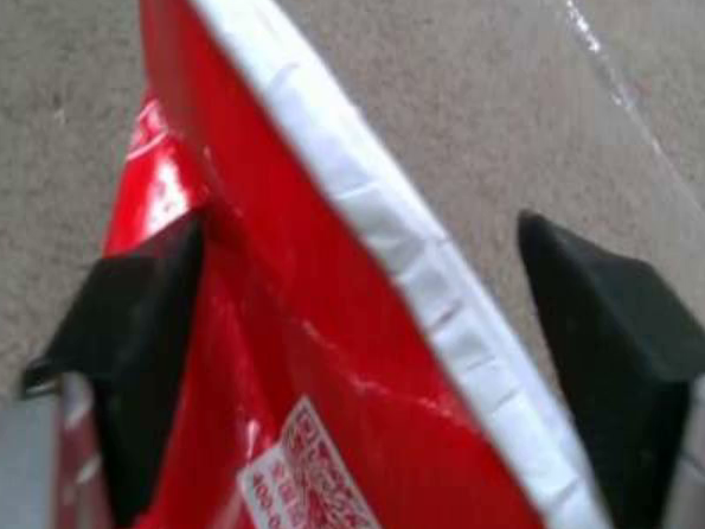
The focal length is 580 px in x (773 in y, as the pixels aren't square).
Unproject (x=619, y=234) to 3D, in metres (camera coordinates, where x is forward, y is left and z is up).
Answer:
(0.245, -0.109, 0.010)

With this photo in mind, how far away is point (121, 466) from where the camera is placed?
0.077 metres

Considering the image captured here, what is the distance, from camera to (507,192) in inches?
9.14

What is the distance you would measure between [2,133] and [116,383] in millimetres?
123

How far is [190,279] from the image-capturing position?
110 mm

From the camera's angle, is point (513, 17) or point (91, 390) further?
point (513, 17)

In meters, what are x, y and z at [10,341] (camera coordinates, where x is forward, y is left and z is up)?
(0.142, 0.088, -0.015)

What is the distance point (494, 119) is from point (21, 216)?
7.21 inches

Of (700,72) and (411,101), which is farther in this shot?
(700,72)

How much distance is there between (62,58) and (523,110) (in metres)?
0.187

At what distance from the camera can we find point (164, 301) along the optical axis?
91mm

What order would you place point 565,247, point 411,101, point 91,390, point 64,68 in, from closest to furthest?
1. point 91,390
2. point 565,247
3. point 64,68
4. point 411,101

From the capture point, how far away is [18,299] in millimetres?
146

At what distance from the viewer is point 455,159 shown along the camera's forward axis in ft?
0.753

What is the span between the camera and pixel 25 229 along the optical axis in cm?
15.5

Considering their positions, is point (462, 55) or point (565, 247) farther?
point (462, 55)

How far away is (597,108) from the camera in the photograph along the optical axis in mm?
278

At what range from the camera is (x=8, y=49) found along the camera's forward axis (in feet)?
0.579

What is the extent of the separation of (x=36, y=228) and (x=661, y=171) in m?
0.261

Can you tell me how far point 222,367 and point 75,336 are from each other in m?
0.041

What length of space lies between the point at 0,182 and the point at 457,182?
15.7 cm

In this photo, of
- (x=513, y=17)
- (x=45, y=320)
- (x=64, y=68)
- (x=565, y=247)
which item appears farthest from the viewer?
(x=513, y=17)

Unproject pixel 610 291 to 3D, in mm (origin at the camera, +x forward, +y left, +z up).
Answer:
(96, -42, -3)
